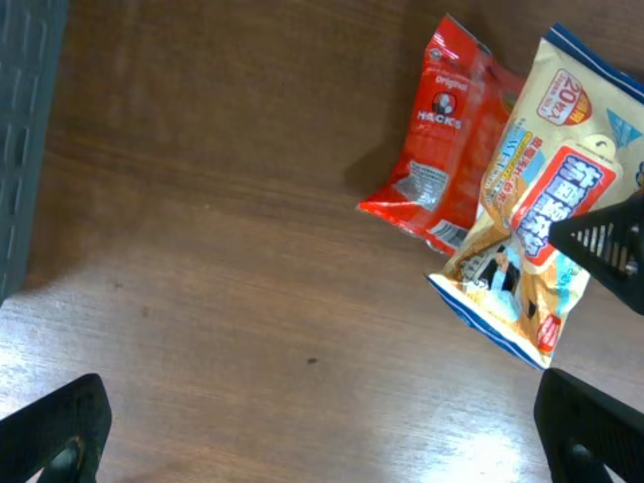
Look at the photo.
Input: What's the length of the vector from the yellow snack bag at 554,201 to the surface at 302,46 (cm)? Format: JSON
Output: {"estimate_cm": 23.0}
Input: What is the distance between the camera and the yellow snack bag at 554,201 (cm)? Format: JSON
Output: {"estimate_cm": 31.3}
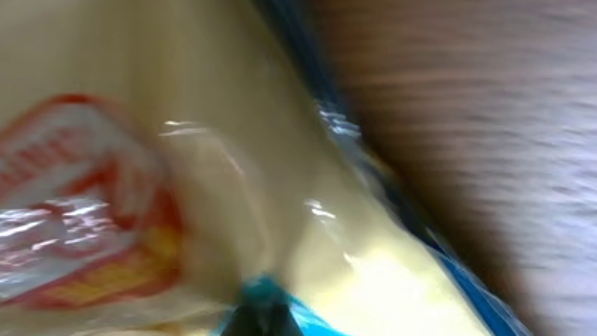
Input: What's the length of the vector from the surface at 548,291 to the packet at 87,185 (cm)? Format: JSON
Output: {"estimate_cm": 8.8}
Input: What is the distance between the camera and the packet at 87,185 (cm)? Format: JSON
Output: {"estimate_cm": 8.5}
